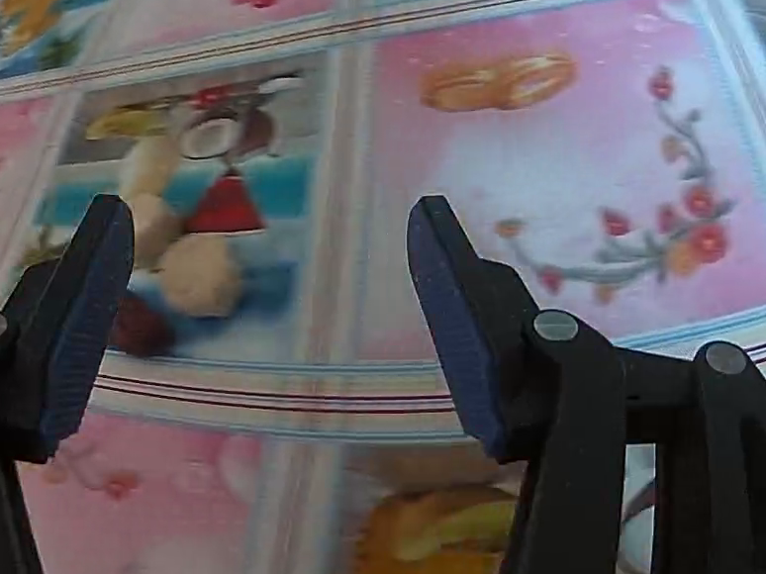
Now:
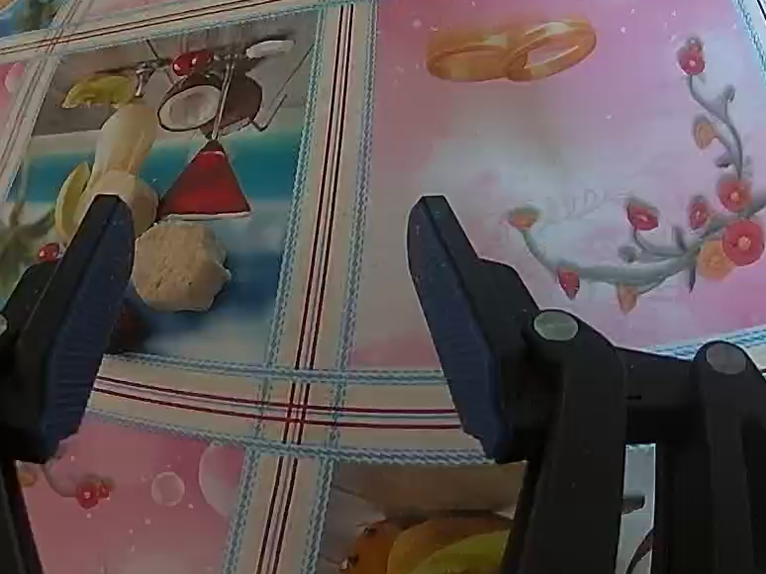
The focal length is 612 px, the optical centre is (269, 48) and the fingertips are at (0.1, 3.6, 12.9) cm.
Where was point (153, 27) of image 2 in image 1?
[172, 66]
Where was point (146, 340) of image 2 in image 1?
[172, 345]
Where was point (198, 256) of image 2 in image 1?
[219, 269]
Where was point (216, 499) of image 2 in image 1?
[238, 485]
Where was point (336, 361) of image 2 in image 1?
[347, 357]
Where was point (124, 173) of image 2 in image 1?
[148, 197]
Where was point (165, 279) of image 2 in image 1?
[190, 289]
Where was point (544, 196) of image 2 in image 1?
[528, 208]
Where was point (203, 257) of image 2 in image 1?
[223, 269]
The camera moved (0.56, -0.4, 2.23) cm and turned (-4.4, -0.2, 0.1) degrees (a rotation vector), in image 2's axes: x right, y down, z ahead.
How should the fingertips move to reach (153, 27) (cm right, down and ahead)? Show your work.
Same point in image 1: (172, 66)
Lens distortion: small
With the camera's turn undone = (172, 66) rotated by (4.4, 0.2, -0.1) degrees = (174, 19)
Shift in x = 174 - 153 = 21 px
Pixels from centre = 174 - 269 = -95 px
Depth = (focal length · move right - pixels from centre · move ahead) / shift = (612 · 0.56 - (-95) · 2.23) / 21 = (342.72 - (-211.85)) / 21 = 554.57 / 21 = 26.4 cm
Right of the camera = (x - centre x) · depth / focal length = (153 - 269) · 26.4 / 612 = -5.0 cm
Down from the camera = (y - centre y) · depth / focal length = (27 - 48) · 26.4 / 612 = -0.9 cm
Offset = (right, down, depth) - fingertips = (-5.0, -0.9, 26.4) - (0.1, 3.6, 12.9) = (-5.1, -4.5, 13.5) cm
Between the fingers? no
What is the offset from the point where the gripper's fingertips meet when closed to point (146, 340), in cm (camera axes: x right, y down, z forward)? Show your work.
Same point in image 1: (172, 345)
Lens distortion: large, but it mostly cancels out here
With the camera's turn undone = (172, 345) rotated by (4.4, 0.2, -0.1) degrees = (178, 289)
Shift in y = 289 - 340 = -51 px
Pixels from centre = 289 - 48 = 241 px
Depth = (focal length · move down - pixels from centre · move ahead) / shift = (612 · (-0.4) - 241 · 2.23) / (-51) = (-244.8 - 537.43) / (-51) = -782.23 / (-51) = 15.3 cm
Right of the camera ≈ -3.4 cm
Down from the camera ≈ 8.1 cm
Offset = (right, down, depth) - fingertips = (-3.4, 8.1, 15.3) - (0.1, 3.6, 12.9) = (-3.5, 4.5, 2.4) cm
Between the fingers? no
